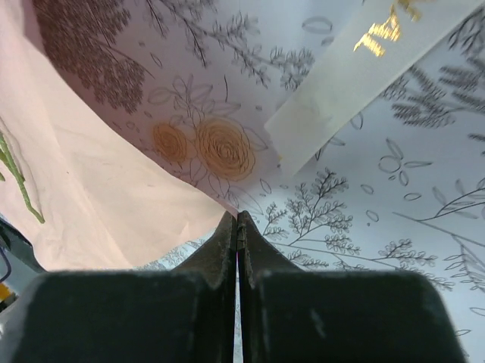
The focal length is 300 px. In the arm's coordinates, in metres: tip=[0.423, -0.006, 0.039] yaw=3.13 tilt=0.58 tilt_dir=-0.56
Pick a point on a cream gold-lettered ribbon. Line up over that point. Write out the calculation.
Cream gold-lettered ribbon: pixel (389, 33)
Where the gripper would land: (260, 189)
Gap right in the picture ≈ 0.047 m
Gap up in the picture ≈ 0.085 m
Picture right, in the arm's axes = (cos(yaw), sin(yaw)) = (cos(3.13), sin(3.13)) = (-1.000, 0.012)
Picture up, in the arm's axes = (-sin(yaw), cos(yaw)) = (-0.012, -1.000)
Move = gap right × picture right + gap up × picture up = 0.047 × (-1.000, 0.012) + 0.085 × (-0.012, -1.000) = (-0.048, -0.084) m
New position = tip + move = (0.423, -0.006) + (-0.048, -0.084) = (0.375, -0.090) m
Length of the move = √((-0.048)² + (-0.084)²) = 0.097 m
Lined up to begin with (within 0.02 m)? 0.097 ≥ 0.02, so no
